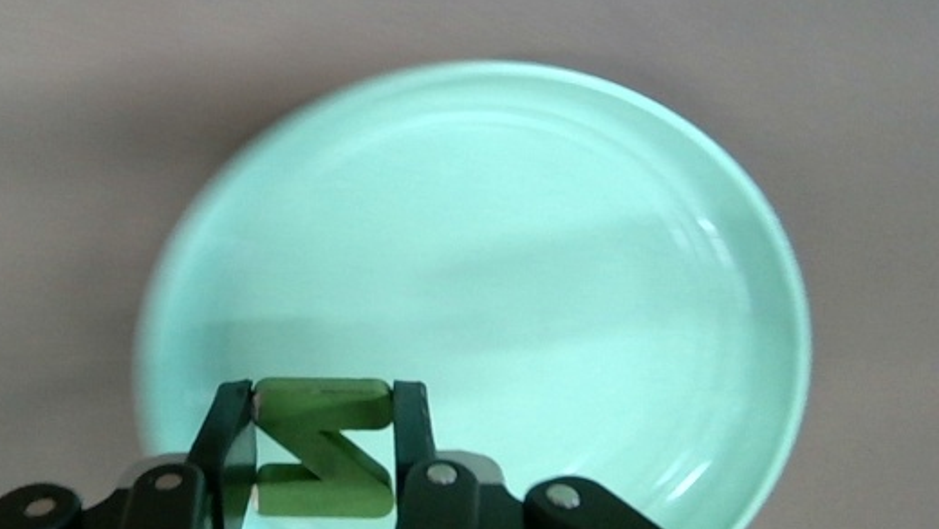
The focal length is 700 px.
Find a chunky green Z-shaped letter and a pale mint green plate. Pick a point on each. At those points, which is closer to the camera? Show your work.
Chunky green Z-shaped letter: at (333, 482), depth ~ 14.6 cm
Pale mint green plate: at (513, 235), depth ~ 21.8 cm
Compare the depths: 14.6 < 21.8
Closer to the camera: chunky green Z-shaped letter
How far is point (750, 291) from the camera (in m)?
0.211
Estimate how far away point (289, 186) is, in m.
0.208
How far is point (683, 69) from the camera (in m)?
0.211
